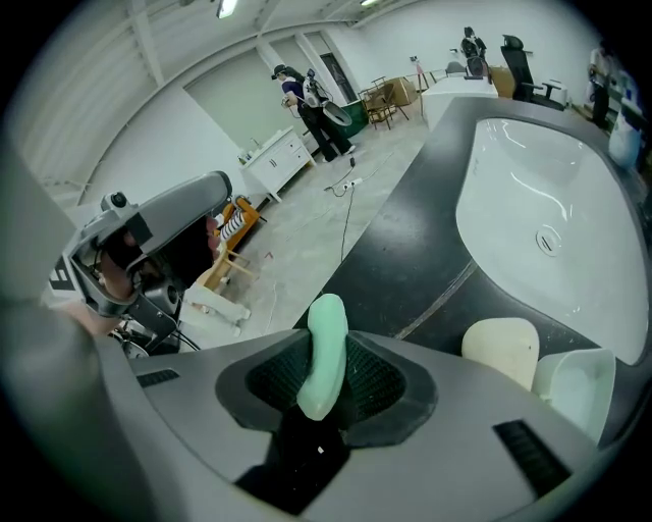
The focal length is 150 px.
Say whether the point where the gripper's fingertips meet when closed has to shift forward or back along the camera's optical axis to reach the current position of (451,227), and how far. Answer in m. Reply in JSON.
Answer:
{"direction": "forward", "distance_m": 0.020}

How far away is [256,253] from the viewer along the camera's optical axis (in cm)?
193.7

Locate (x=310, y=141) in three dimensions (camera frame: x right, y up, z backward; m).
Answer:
(-0.353, 2.296, -2.650)

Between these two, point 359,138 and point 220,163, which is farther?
point 359,138

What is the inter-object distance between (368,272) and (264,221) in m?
2.486

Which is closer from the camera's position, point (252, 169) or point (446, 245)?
point (446, 245)

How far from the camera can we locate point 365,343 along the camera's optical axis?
88mm

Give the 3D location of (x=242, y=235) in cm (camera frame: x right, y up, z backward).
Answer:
(-136.2, 35.1, -229.0)

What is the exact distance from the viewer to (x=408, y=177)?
18.8 cm

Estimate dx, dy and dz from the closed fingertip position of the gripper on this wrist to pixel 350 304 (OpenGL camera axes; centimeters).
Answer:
(2.8, 0.9, -3.4)

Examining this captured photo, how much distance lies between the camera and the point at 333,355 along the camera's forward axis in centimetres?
9.9

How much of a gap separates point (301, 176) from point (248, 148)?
1.178 meters

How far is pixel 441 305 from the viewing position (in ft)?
0.332

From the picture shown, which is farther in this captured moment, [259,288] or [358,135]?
[358,135]

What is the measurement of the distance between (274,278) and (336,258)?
0.689 meters

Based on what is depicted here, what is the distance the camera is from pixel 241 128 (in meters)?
2.119

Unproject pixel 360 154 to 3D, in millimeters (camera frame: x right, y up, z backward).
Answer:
(462, 1475, -1972)

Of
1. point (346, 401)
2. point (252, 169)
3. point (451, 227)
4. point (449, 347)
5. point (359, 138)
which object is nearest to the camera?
point (449, 347)

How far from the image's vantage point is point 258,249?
1972 millimetres

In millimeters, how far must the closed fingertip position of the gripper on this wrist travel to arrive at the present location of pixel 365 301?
51

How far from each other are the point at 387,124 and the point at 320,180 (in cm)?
156.3

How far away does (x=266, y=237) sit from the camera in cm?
201.9

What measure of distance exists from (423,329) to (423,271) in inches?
1.92

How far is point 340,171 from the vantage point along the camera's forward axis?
1.953m

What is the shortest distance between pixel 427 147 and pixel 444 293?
24.7cm

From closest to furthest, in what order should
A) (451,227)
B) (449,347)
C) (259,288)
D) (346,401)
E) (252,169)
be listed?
(449,347) → (346,401) → (451,227) → (259,288) → (252,169)

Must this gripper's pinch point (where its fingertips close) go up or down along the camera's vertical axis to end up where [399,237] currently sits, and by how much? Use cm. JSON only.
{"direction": "up", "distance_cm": 7.3}
